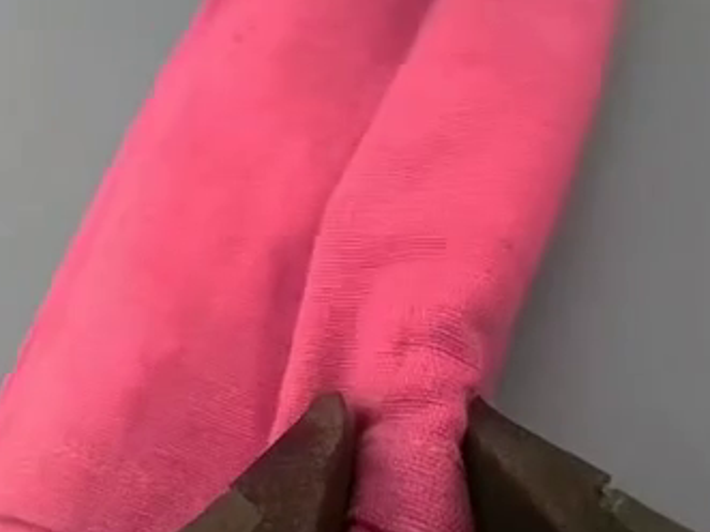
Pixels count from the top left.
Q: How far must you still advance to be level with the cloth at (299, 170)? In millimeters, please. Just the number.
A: 50
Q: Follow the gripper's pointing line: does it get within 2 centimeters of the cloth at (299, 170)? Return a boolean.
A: False
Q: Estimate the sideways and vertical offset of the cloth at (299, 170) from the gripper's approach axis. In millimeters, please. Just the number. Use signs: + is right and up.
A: [-17, 35]
